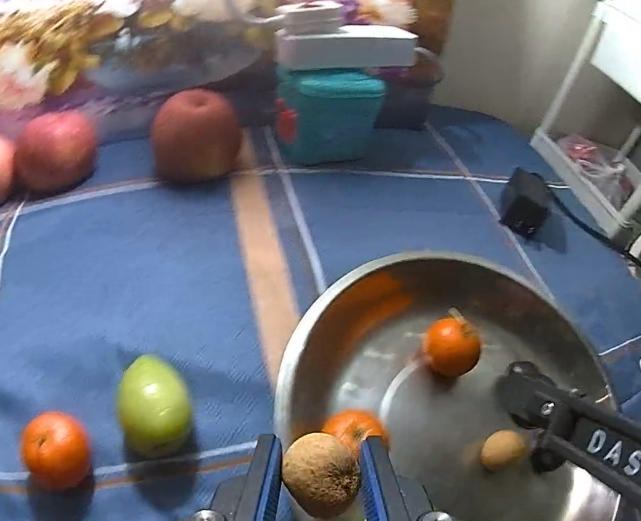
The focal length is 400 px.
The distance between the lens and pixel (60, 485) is 5.4 in.
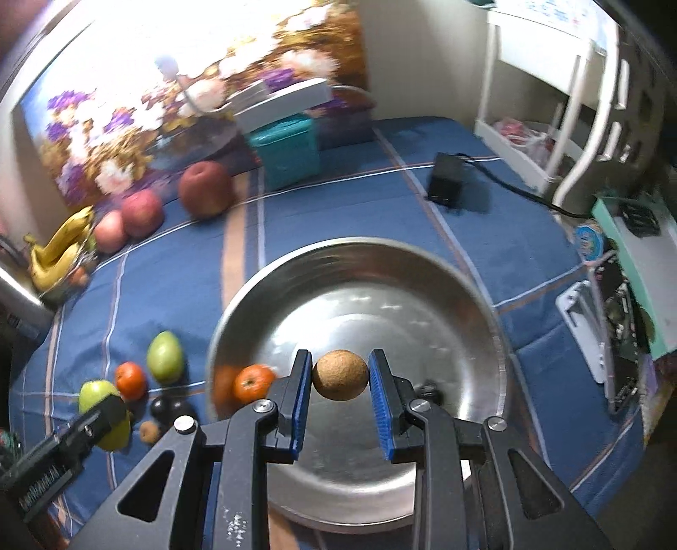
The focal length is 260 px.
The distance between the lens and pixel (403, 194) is 11.6 in.
